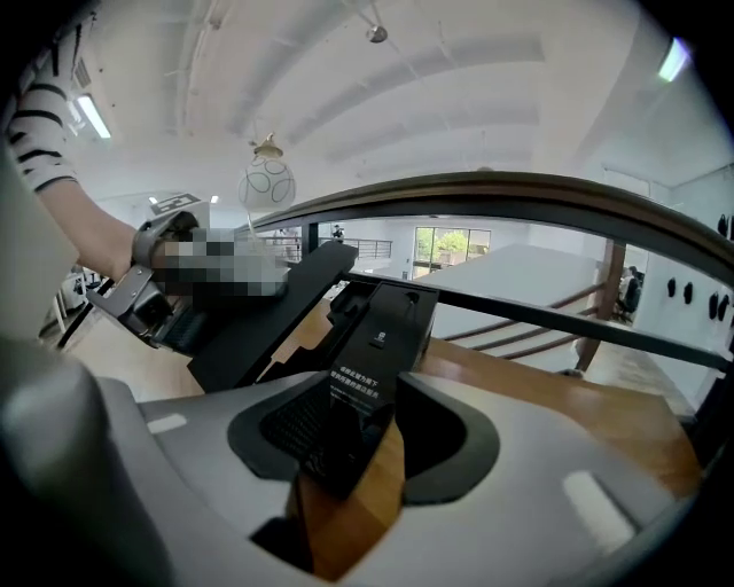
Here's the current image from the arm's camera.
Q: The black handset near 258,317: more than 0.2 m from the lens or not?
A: nope
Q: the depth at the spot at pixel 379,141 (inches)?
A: approx. 152.0 in
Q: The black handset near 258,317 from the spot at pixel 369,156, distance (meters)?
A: approx. 5.967 m
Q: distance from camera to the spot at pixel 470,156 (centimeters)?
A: approx. 368.4 cm
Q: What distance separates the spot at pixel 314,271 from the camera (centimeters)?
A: approx. 15.5 cm
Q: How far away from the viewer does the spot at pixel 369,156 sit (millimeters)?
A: approx. 4511 mm
